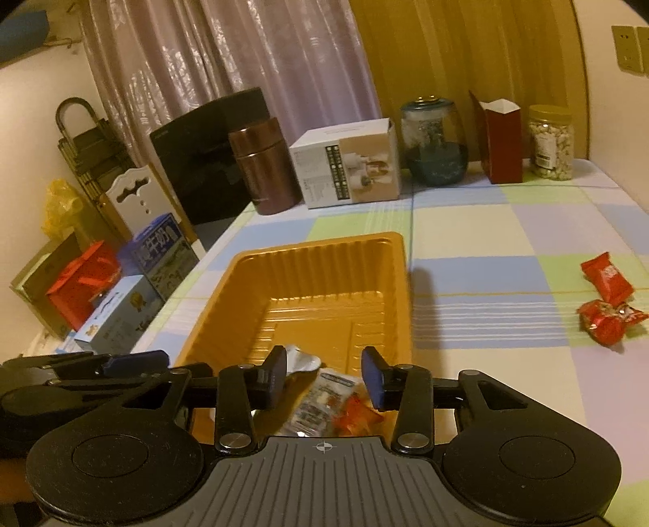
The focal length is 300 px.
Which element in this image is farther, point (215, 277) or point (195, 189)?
point (195, 189)

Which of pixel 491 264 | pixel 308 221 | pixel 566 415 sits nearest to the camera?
pixel 566 415

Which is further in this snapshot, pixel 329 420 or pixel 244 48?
pixel 244 48

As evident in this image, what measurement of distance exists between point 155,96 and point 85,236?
0.958 meters

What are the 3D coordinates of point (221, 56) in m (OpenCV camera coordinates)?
(-0.530, -1.172, 1.207)

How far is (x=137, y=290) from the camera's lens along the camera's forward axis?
0.755 metres

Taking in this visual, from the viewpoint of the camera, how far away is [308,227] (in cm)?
53.6

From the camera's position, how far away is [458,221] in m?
0.427

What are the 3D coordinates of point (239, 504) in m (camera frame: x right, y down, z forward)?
(-0.014, 0.037, 0.039)

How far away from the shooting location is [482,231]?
389mm

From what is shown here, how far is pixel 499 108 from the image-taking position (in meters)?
0.416

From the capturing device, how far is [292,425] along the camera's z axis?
0.743ft

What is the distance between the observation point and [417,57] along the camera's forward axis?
18.44 inches

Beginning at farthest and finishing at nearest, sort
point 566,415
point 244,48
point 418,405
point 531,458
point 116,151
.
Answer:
point 116,151 → point 244,48 → point 566,415 → point 418,405 → point 531,458

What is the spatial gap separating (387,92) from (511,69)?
0.283 metres

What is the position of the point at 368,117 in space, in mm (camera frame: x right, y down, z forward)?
(222, -782, 1298)

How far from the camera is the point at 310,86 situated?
1.281 metres

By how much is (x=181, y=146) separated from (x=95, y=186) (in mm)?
1320

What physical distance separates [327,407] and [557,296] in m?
0.270

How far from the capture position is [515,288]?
11.56 inches

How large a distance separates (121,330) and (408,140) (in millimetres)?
828

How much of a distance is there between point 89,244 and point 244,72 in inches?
53.47

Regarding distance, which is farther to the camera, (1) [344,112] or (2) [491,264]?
(1) [344,112]
